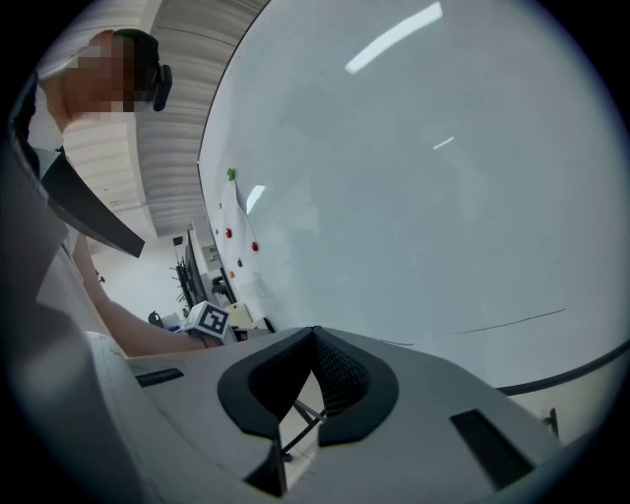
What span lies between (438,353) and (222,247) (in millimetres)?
676

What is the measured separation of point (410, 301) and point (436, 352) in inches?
2.94

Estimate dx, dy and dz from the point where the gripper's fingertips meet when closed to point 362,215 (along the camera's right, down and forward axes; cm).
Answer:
(5.7, -9.1, 4.4)

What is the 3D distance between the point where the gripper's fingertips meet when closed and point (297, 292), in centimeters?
16.4

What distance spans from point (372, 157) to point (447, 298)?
0.501 ft

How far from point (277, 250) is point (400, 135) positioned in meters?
0.250

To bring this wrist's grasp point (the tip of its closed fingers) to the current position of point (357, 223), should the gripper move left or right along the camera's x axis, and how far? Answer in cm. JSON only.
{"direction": "right", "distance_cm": 5.4}

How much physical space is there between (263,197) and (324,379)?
28.3 centimetres

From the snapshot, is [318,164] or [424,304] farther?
[318,164]

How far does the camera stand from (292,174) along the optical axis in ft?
0.657

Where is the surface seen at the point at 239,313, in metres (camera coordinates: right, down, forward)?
(-0.298, 0.247, 0.526)

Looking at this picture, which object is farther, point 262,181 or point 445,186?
point 262,181

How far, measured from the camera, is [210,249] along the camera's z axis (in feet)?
10.780

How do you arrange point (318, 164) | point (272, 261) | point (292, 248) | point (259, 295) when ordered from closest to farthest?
1. point (318, 164)
2. point (292, 248)
3. point (272, 261)
4. point (259, 295)

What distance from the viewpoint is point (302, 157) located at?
0.181m

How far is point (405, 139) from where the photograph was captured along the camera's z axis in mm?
101

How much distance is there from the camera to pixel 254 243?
13.00 inches

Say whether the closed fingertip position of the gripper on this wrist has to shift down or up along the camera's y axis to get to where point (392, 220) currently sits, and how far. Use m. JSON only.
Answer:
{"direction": "up", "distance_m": 0.082}

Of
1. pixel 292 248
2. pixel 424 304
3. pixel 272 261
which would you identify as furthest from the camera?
pixel 272 261

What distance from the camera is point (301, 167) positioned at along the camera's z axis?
18.6cm

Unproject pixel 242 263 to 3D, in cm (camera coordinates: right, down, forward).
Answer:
(-22.0, 3.7, 42.3)

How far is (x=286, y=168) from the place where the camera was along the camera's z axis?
20.5 centimetres

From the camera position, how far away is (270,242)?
0.285 metres

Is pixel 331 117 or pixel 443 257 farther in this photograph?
pixel 331 117

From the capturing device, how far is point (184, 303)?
2.498 metres

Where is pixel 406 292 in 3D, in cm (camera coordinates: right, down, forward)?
(9.4, 4.3, 13.6)

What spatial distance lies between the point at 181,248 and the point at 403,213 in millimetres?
2579
